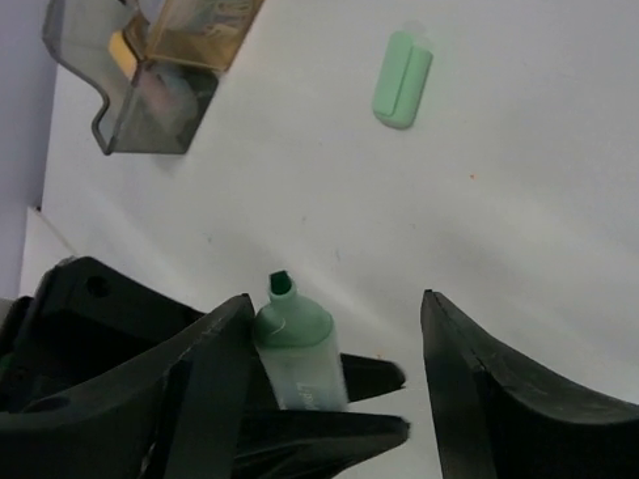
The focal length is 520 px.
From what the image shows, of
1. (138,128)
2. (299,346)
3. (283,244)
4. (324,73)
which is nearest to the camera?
(299,346)

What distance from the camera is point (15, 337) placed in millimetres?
165

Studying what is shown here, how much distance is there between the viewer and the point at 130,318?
0.171 m

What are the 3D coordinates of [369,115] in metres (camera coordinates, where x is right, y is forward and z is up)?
(0.029, 0.293, 0.070)

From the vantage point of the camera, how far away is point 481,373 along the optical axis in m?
0.085

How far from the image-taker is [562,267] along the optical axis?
222 millimetres

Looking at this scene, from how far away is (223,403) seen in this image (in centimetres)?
11.7

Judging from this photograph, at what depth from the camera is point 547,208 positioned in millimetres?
225

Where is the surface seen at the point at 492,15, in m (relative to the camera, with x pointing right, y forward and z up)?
(0.082, 0.237, 0.106)

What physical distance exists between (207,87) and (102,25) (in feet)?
0.433

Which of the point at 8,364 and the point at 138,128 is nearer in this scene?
the point at 8,364

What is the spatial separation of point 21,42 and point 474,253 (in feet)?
1.867

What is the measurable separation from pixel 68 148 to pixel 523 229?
0.518 meters

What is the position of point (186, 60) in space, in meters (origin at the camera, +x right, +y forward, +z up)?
(-0.089, 0.354, 0.120)

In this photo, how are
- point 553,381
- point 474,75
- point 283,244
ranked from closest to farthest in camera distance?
1. point 553,381
2. point 474,75
3. point 283,244

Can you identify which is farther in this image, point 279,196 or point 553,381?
point 279,196

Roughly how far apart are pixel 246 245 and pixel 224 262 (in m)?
0.031

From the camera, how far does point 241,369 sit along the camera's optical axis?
13.4 cm

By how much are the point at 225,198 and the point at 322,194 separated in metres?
0.100

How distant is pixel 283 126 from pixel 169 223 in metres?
0.159

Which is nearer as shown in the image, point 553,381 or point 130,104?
point 553,381

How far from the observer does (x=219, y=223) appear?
0.398 m

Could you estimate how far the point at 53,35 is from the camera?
440 millimetres
